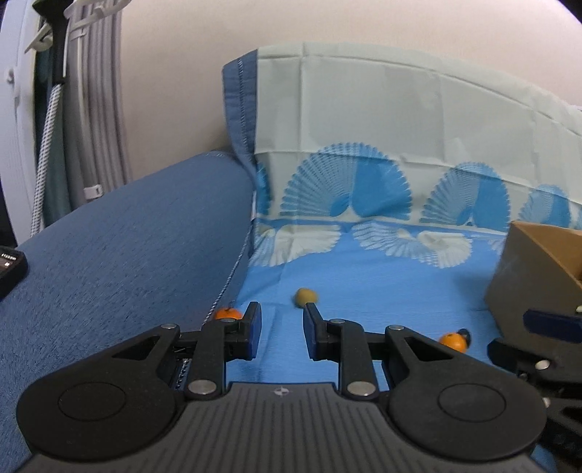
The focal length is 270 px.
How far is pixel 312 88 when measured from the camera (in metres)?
0.489

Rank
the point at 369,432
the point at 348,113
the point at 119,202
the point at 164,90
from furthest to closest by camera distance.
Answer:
the point at 164,90 → the point at 348,113 → the point at 119,202 → the point at 369,432

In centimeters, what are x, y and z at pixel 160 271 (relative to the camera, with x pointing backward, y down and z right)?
(-21.5, 2.4, -10.5)

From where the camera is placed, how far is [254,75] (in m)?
0.501

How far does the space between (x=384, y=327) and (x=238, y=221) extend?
26.5 centimetres

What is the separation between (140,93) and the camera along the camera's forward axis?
68.4cm

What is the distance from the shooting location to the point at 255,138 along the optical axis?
0.533 metres

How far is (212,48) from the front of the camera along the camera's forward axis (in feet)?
2.005

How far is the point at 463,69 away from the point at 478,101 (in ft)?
0.282

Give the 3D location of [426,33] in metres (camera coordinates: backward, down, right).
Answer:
(-0.509, -0.590, 0.400)

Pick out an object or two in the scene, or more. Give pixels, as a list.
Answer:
- olive-green fruit (305, 298)

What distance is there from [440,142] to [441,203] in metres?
0.135

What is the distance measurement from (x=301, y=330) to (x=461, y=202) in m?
0.471

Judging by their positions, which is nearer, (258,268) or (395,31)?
(258,268)

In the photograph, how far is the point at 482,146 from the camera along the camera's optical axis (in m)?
0.472

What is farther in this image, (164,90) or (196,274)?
(164,90)

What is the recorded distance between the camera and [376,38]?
21.45 inches

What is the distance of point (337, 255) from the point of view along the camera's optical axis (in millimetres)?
477
